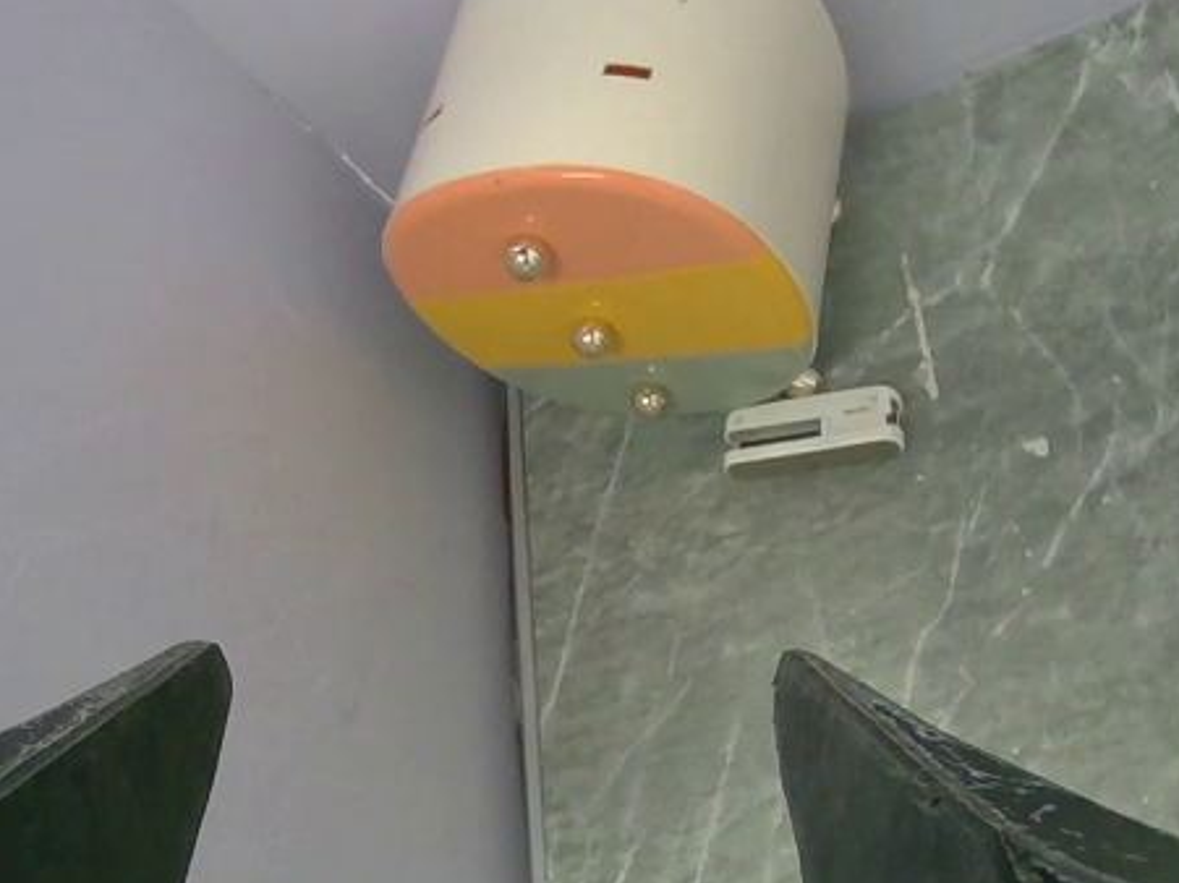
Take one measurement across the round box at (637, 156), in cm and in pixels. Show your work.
Real span ≈ 22.4 cm
Opposite edges: (421, 127), (835, 183)
Apparent span = sqrt((835 - 421)^2 + (183 - 127)^2) = 418 px
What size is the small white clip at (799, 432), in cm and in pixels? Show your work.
Real span ≈ 10.2 cm
Opposite edges: (727, 442), (901, 420)
Apparent span = sqrt((901 - 727)^2 + (442 - 420)^2) = 175 px
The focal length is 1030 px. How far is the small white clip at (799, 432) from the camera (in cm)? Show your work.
Distance from the camera = focal length * real span / apparent span = 1030 * 10.2 / 175 = 60.0 cm
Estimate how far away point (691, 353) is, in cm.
57.7
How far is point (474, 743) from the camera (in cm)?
64.3
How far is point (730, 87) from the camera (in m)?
0.481
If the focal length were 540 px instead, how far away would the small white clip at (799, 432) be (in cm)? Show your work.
Distance from the camera = focal length * real span / apparent span = 540 * 10.2 / 175 = 31.5 cm
